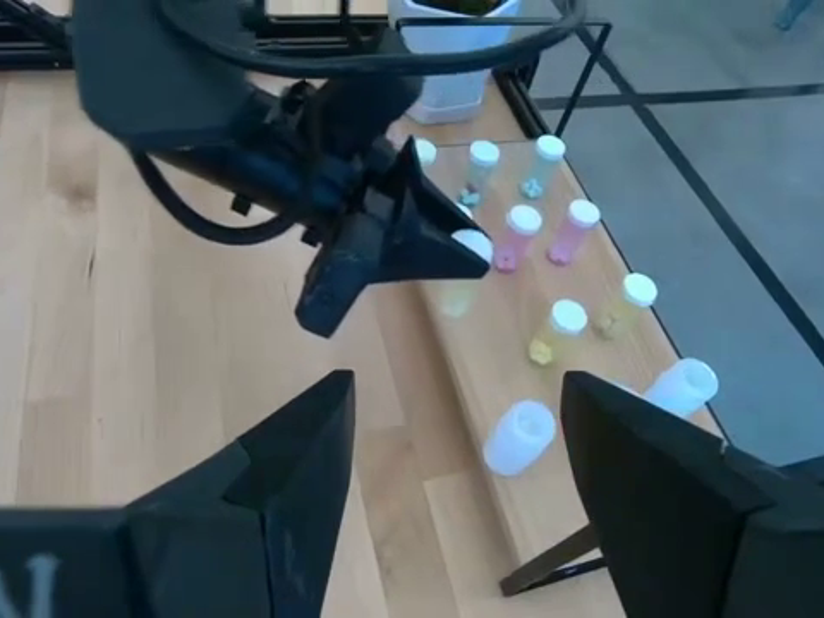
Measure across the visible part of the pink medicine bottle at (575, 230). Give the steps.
Real size ≈ 6.6 cm
Edge pixels: (558, 265), (590, 201)
Size in the image = √((590 - 558)² + (265 - 201)²) = 72 px
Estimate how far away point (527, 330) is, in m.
0.465
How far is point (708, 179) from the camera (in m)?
2.061
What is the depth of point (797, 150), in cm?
225.5
